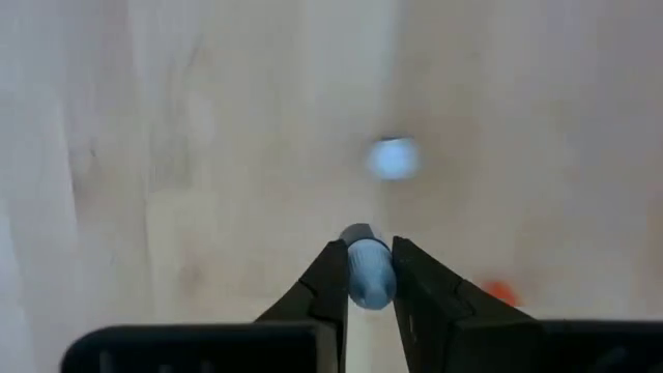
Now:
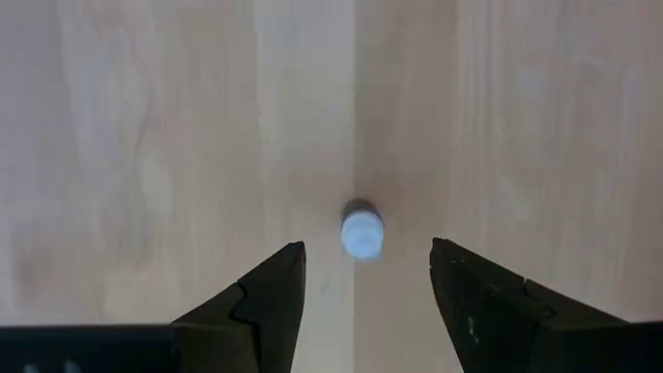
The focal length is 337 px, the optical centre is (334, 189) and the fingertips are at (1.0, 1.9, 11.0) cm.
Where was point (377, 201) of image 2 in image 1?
[405, 136]
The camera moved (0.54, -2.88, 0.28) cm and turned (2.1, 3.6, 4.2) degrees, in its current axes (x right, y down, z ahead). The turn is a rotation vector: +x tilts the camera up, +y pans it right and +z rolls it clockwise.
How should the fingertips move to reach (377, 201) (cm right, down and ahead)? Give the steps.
Match in image 1: (405, 136)
Lens distortion: small
With the camera's turn undone = (405, 136) rotated by (-2.1, -3.6, -4.2) degrees = (379, 145)
Parallax in y = 145 − 201 = -56 px
Pixels from centre = 145 − 189 = -44 px
Depth = (focal length × move down − pixels from centre × move ahead) / parallax = (337 × (-2.88) − (-44) × 0.28) / (-56) = (-970.56 − (-12.32)) / (-56) = -958.24 / (-56) = 17.1 cm
Right of the camera = (x − centre x) × depth / focal length = (377 − 334) × 17.1 / 337 = 2.2 cm
Down from the camera = (y − centre y) × depth / focal length = (201 − 189) × 17.1 / 337 = 0.6 cm
Offset = (right, down, depth) − fingertips = (2.2, 0.6, 17.1) − (1.0, 1.9, 11.0) = (1.2, -1.3, 6.1) cm
Between the fingers? no
